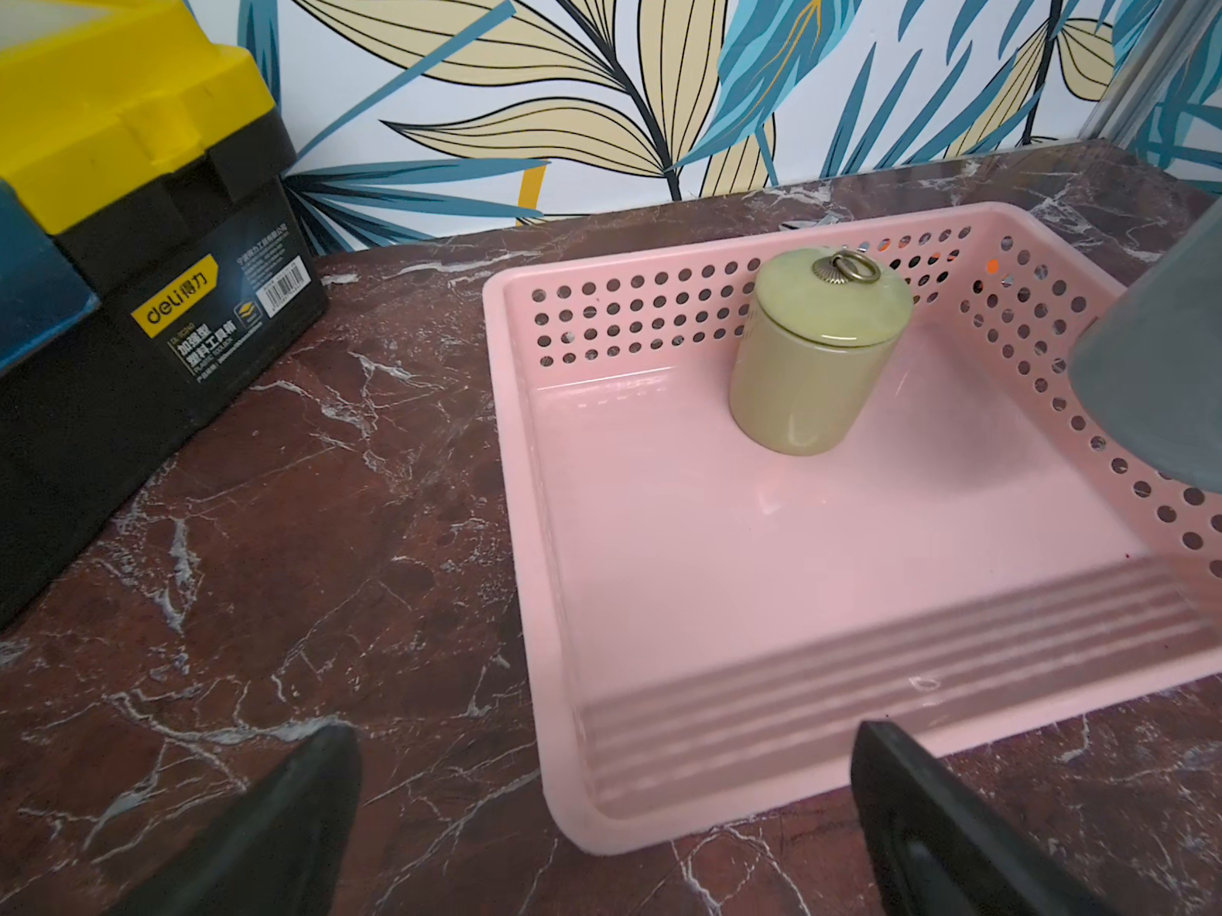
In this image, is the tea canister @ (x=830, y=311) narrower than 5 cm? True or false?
False

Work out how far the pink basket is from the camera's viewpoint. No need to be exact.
Around 27 cm

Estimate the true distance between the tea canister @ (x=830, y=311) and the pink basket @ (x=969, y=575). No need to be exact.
Around 15 cm

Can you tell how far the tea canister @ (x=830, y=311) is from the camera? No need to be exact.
Around 25 cm

